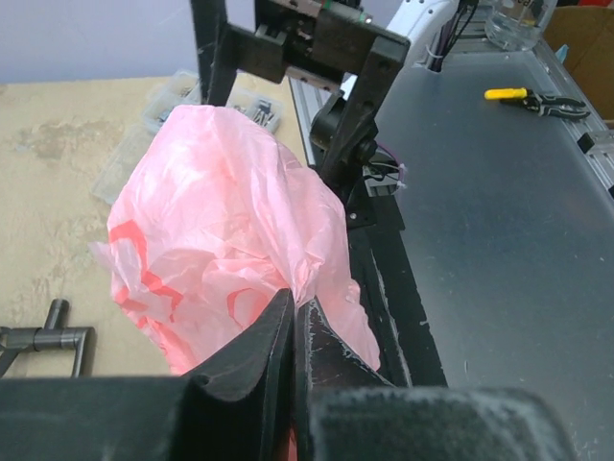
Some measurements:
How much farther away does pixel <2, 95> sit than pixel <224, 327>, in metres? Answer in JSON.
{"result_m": 0.53}

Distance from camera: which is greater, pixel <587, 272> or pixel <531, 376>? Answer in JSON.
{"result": "pixel <587, 272>"}

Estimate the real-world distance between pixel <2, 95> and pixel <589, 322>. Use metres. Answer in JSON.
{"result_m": 1.00}

